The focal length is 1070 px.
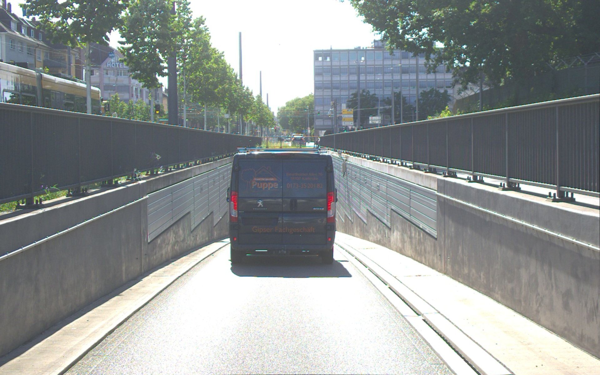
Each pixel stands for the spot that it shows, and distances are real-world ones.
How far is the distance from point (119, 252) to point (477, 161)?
5.54 metres

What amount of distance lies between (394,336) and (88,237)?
3793 millimetres

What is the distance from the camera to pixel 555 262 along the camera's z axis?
10.4m

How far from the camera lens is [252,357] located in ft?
30.1

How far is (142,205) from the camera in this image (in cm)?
1621

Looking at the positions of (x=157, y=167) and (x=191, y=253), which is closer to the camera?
(x=157, y=167)

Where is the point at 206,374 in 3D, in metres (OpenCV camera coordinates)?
(-0.72, 1.49, 8.43)

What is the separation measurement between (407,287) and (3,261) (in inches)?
311

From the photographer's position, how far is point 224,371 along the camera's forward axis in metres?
8.49

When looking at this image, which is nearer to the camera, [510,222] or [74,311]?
[74,311]

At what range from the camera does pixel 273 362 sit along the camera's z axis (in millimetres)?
8975

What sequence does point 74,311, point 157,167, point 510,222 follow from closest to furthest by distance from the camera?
1. point 74,311
2. point 510,222
3. point 157,167

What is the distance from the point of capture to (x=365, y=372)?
27.9 ft

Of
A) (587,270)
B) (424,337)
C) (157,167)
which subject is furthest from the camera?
(157,167)

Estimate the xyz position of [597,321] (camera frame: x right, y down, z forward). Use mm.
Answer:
(2505, 1146, 8945)

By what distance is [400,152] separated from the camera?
28.1 meters

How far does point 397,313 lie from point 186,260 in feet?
30.5

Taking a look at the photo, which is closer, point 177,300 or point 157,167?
point 177,300

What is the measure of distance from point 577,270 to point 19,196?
5.17 m

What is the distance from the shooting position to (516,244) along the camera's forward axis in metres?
12.2

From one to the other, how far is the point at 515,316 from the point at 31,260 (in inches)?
209

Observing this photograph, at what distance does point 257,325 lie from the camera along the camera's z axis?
1130 cm

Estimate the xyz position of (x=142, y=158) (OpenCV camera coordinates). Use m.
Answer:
(-2.61, -0.42, 17.98)
